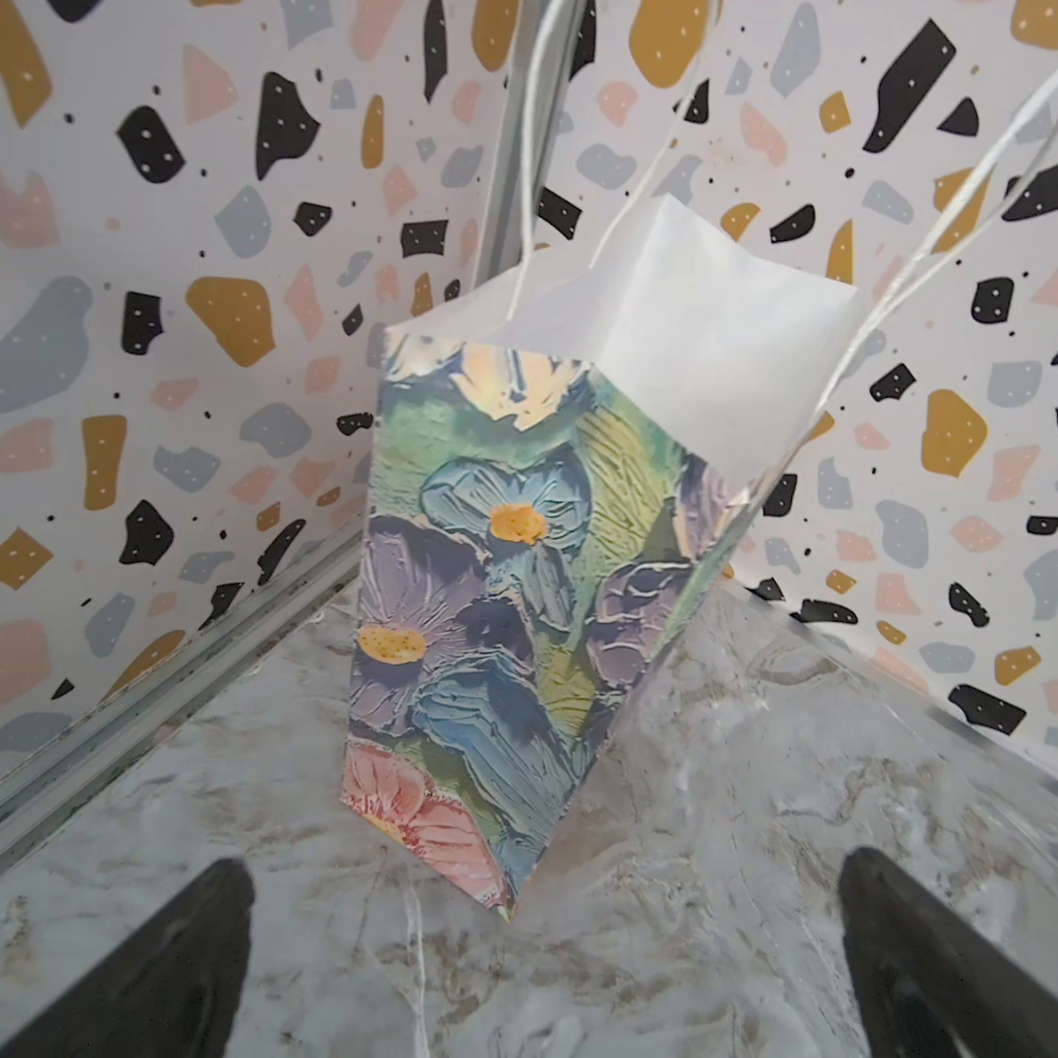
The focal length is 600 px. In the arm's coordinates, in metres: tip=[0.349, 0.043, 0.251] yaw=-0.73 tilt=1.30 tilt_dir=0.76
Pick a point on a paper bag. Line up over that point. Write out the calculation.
Paper bag: at (484, 591)
Going straight down, the gripper lands: below the picture
Offset right in the picture ≈ -0.004 m
Offset up in the picture ≈ 0.114 m
Picture right, in the arm's axes = (cos(yaw), sin(yaw)) = (cos(-0.73), sin(-0.73)) = (0.745, -0.667)
Picture up, in the arm's axes = (-sin(yaw), cos(yaw)) = (0.667, 0.745)
Move = offset right × picture right + offset up × picture up = -0.004 × (0.745, -0.667) + 0.114 × (0.667, 0.745) = (0.073, 0.088) m
Goal = tip + move = (0.349, 0.043) + (0.073, 0.088) = (0.422, 0.131) m
Length of the move = √(0.073² + 0.088²) = 0.114 m
Lined up before the move (within 0.02 m)? 0.114 ≥ 0.02, so no
